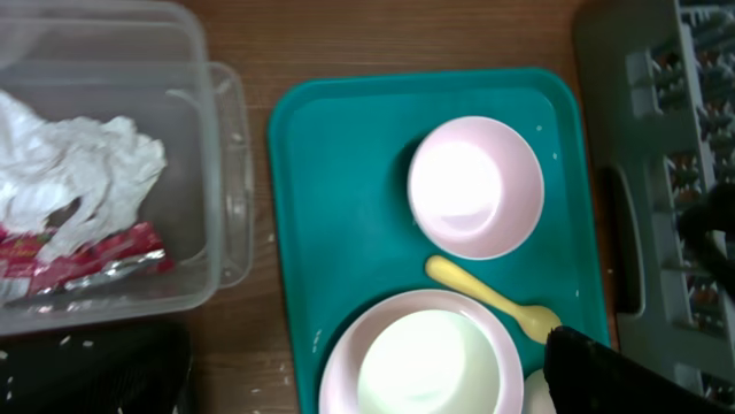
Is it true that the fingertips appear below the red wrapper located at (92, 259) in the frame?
yes
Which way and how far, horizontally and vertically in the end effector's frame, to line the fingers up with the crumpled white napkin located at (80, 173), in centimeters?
left: 21.1 cm, down: 2.4 cm
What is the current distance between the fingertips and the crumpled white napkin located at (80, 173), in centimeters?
28.0 cm
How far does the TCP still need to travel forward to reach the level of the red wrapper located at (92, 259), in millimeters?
152 mm
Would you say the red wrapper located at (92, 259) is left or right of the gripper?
left
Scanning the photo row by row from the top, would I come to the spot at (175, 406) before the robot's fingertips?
no
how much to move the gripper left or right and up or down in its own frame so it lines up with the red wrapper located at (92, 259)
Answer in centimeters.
left: 19.9 cm, down: 7.8 cm
